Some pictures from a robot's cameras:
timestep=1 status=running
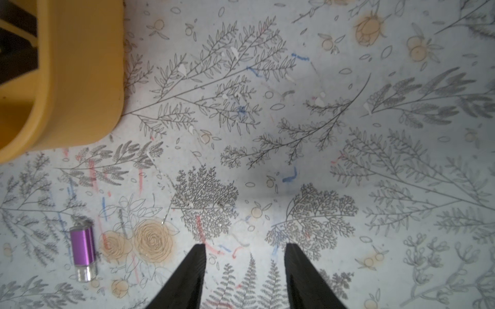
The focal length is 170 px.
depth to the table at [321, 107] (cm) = 14
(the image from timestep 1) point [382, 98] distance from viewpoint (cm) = 13
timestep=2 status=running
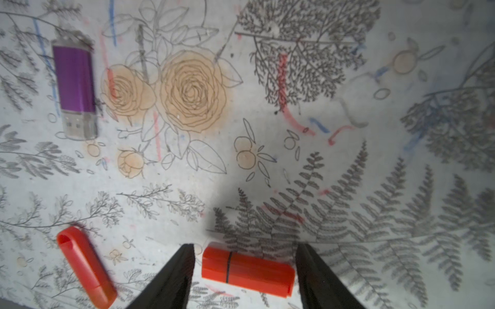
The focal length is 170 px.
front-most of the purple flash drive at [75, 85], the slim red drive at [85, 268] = purple flash drive
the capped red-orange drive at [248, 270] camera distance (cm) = 10
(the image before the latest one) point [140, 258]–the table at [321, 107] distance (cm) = 20
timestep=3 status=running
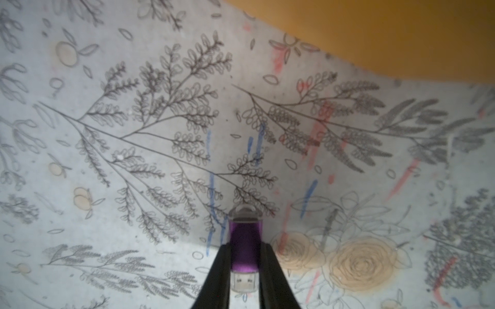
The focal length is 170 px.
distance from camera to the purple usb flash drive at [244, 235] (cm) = 9
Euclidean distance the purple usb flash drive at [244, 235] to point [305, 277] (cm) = 5
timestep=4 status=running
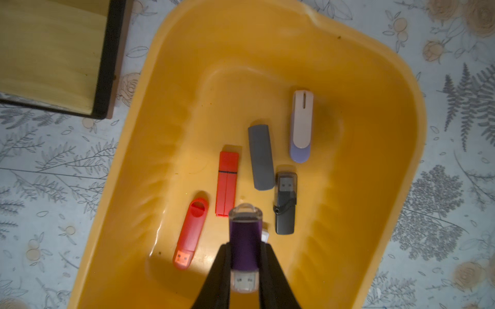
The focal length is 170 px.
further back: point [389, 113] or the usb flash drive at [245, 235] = point [389, 113]
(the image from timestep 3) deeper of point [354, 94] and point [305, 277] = point [305, 277]
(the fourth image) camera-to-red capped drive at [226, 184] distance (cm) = 16
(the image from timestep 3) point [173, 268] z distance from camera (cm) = 11
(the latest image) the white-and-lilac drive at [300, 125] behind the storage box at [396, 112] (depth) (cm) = 4
